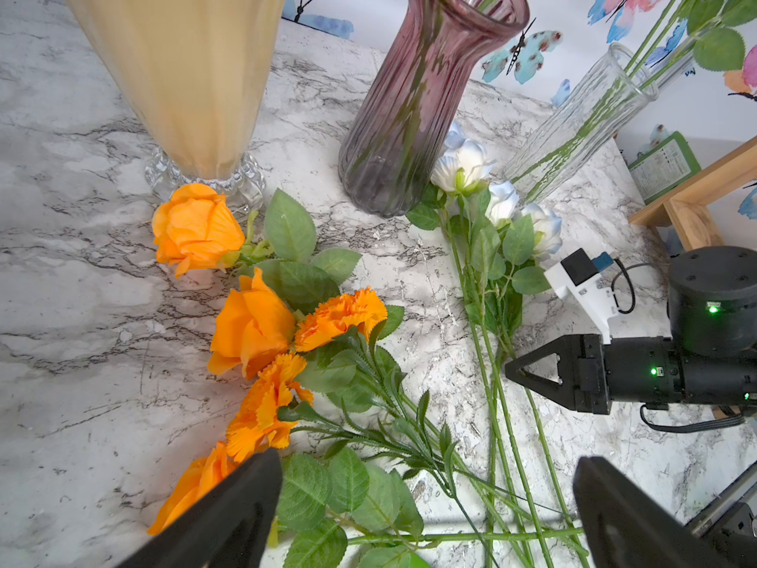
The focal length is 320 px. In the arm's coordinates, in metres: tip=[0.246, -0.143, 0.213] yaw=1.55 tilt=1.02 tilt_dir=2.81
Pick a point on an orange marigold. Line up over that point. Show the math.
Orange marigold: at (351, 310)
Spot straight below the gripper: (320, 467)
Offset right in the image ≈ -0.001 m
Offset up in the image ≈ 0.098 m
Image right, in the arm's axes = (cos(yaw), sin(yaw)) = (cos(1.55), sin(1.55)) = (0.021, 1.000)
Image up, in the arm's axes = (-sin(yaw), cos(yaw)) = (-1.000, 0.021)
Move = offset right × image right + offset up × image up = -0.001 × (0.021, 1.000) + 0.098 × (-1.000, 0.021) = (-0.098, 0.001) m
Goal = tip + move = (0.246, -0.143) + (-0.098, 0.001) = (0.148, -0.142) m
Distance to move = √((-0.098)² + 0.001²) = 0.098 m
Lined up before moving (within 0.02 m)? 0.098 ≥ 0.02, so no
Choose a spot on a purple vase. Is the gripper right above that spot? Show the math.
Purple vase: at (391, 145)
Spot straight below the gripper: (320, 467)
Offset right in the image ≈ 0.015 m
Offset up in the image ≈ 0.247 m
Image right, in the arm's axes = (cos(yaw), sin(yaw)) = (cos(1.55), sin(1.55)) = (0.021, 1.000)
Image up, in the arm's axes = (-sin(yaw), cos(yaw)) = (-1.000, 0.021)
Move = offset right × image right + offset up × image up = 0.015 × (0.021, 1.000) + 0.247 × (-1.000, 0.021) = (-0.247, 0.020) m
Goal = tip + move = (0.246, -0.143) + (-0.247, 0.020) = (-0.001, -0.123) m
Distance to move = √((-0.247)² + 0.020²) = 0.248 m
Lined up (within 0.02 m)? 0.248 ≥ 0.02, so no
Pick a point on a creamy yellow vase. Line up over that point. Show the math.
Creamy yellow vase: at (187, 54)
Spot straight below the gripper: (320, 467)
Offset right in the image ≈ -0.116 m
Offset up in the image ≈ 0.176 m
Image right, in the arm's axes = (cos(yaw), sin(yaw)) = (cos(1.55), sin(1.55)) = (0.021, 1.000)
Image up, in the arm's axes = (-sin(yaw), cos(yaw)) = (-1.000, 0.021)
Move = offset right × image right + offset up × image up = -0.116 × (0.021, 1.000) + 0.176 × (-1.000, 0.021) = (-0.178, -0.112) m
Goal = tip + move = (0.246, -0.143) + (-0.178, -0.112) = (0.068, -0.255) m
Distance to move = √((-0.178)² + (-0.112)²) = 0.210 m
Lined up before moving (within 0.02 m)? 0.210 ≥ 0.02, so no
